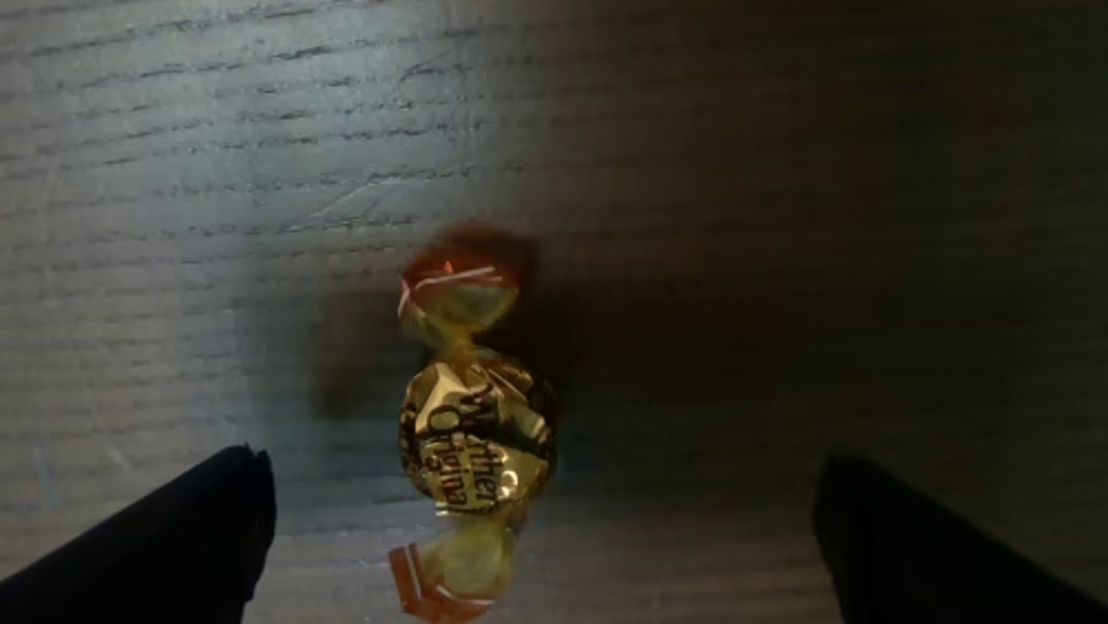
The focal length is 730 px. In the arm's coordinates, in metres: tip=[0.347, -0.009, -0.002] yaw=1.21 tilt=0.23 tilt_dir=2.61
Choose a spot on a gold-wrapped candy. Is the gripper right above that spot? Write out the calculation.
Gold-wrapped candy: pixel (474, 437)
Going straight down, the gripper lands at: (555, 454)
Offset right in the picture ≈ -0.011 m
Offset up in the picture ≈ 0.004 m
Picture right, in the arm's axes = (cos(yaw), sin(yaw)) = (cos(1.21), sin(1.21)) = (0.353, 0.936)
Picture up, in the arm's axes = (-sin(yaw), cos(yaw)) = (-0.936, 0.353)
Move = offset right × picture right + offset up × picture up = -0.011 × (0.353, 0.936) + 0.004 × (-0.936, 0.353) = (-0.008, -0.009) m
New position = tip + move = (0.347, -0.009) + (-0.008, -0.009) = (0.339, -0.018) m
Length of the move = √((-0.008)² + (-0.009)²) = 0.012 m
Lined up (within 0.02 m)? 0.012 < 0.02, so yes
